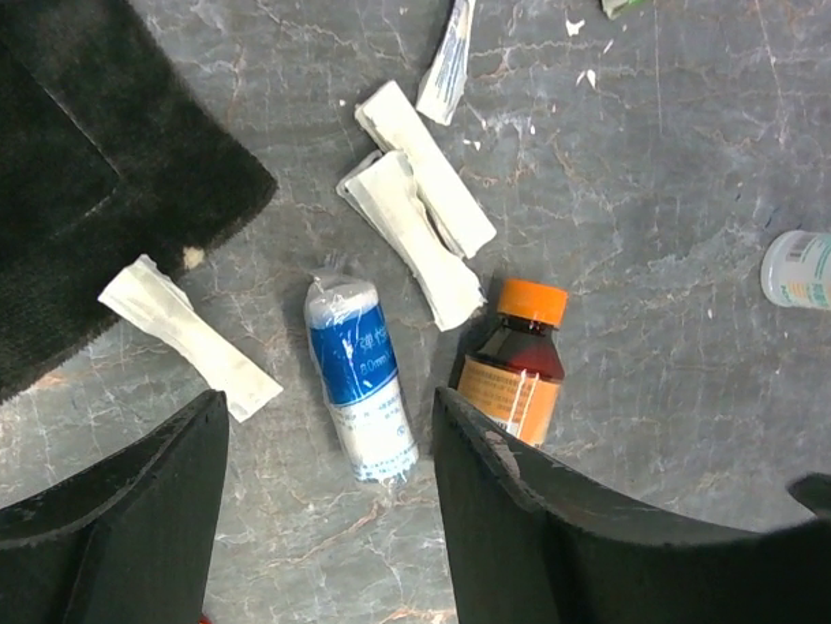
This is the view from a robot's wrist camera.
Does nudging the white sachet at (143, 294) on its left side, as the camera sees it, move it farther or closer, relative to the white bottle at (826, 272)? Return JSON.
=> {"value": "closer"}
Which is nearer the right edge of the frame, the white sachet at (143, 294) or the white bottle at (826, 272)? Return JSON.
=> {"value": "the white bottle"}
